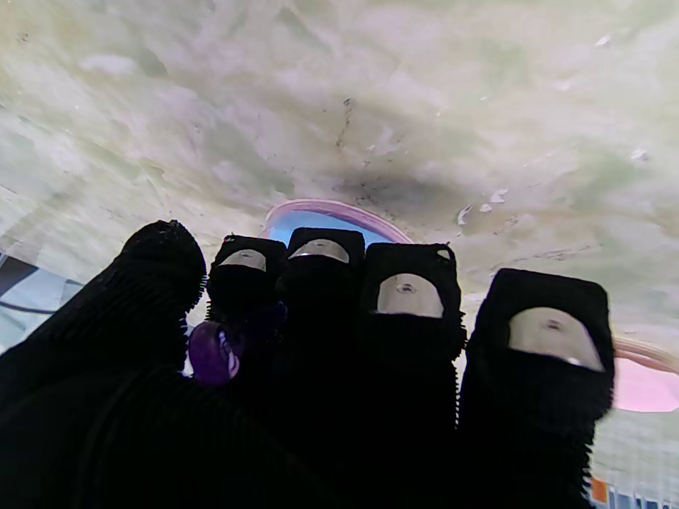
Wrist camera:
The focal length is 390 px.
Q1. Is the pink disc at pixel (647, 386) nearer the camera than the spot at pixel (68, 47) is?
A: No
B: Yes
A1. A

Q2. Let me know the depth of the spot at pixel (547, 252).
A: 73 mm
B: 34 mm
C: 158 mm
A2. C

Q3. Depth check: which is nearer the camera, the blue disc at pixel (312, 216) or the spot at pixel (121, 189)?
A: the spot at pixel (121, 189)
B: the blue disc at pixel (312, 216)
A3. B

